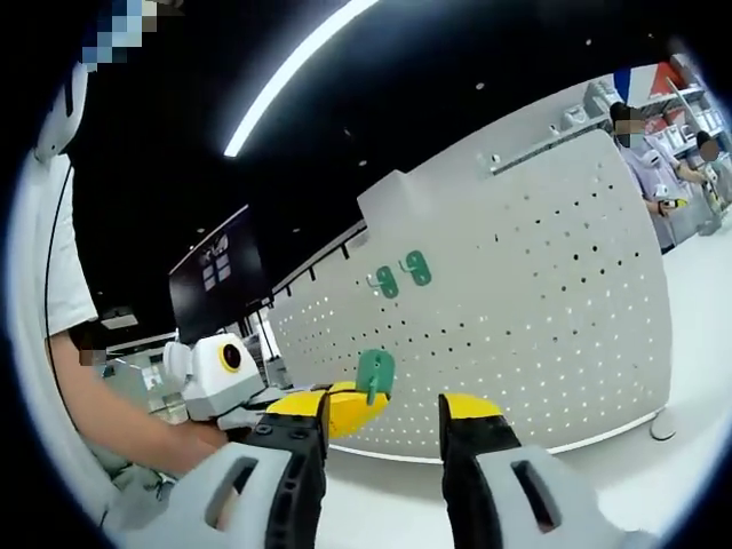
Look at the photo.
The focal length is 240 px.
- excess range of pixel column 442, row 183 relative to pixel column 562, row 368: 248.0 cm
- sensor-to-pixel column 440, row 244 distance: 28.1 cm
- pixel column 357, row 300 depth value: 36.7 cm
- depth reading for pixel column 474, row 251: 25.9 cm
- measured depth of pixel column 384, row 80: 169.1 cm
